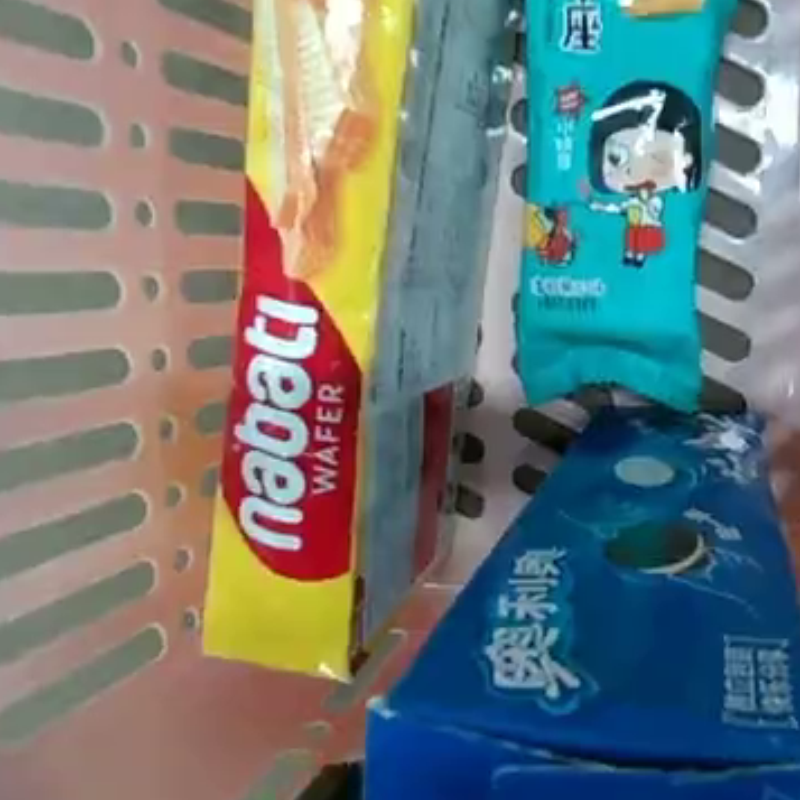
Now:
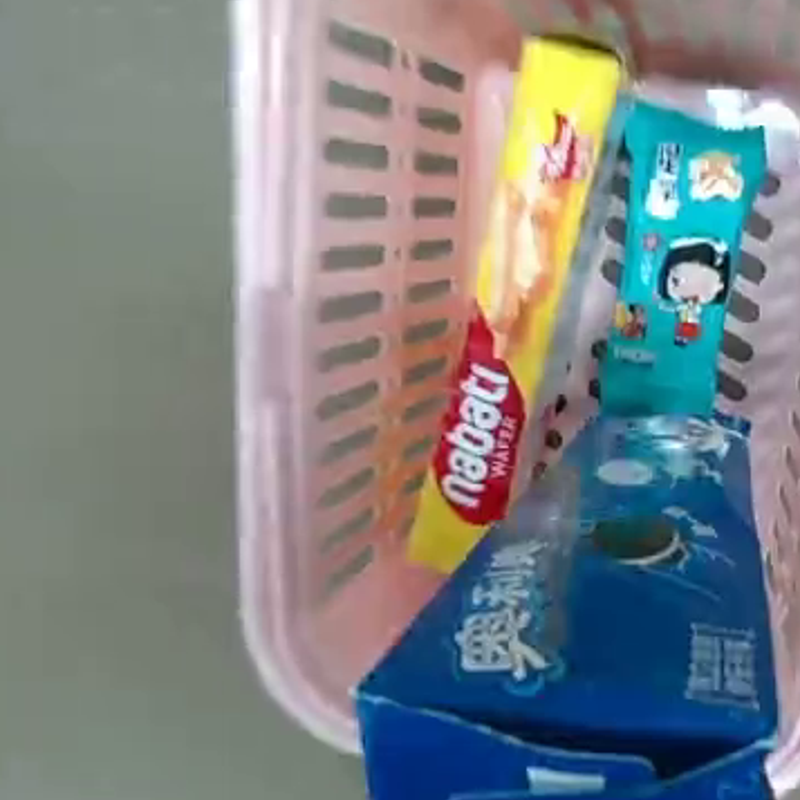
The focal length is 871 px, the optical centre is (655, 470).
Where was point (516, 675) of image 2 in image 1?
on the gripper
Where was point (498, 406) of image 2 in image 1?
[306, 365]
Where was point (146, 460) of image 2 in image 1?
out of view
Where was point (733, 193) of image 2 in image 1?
[692, 7]
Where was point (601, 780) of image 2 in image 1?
moved
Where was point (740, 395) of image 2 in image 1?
[741, 352]
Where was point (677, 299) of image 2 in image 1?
[621, 190]
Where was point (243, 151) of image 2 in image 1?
out of view
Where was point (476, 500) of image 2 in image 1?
[295, 538]
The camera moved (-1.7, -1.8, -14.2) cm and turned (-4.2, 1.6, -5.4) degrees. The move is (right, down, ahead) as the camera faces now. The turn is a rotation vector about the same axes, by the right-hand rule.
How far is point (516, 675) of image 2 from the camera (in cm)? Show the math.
Match in image 1: it moves with the camera, so can't triangulate
Depth by eye ~ 10.8 cm
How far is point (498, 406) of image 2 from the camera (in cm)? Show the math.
Match in image 1: (306, 365)
Lens distortion: small
Corrected for the turn = (306, 365) rotated by (4.2, -1.6, 5.4) degrees = (287, 263)
Disparity in x = 287 - 498 = -211 px
Pixels from centre = 287 - 655 = -368 px
Depth = (focal length * move right - pixels from centre * move ahead) / disparity = (871 * (-1.7) - (-368) * (-14.2)) / (-211) = (-1480.7 - 5225.6) / (-211) = -6706.3 / (-211) = 31.8 cm
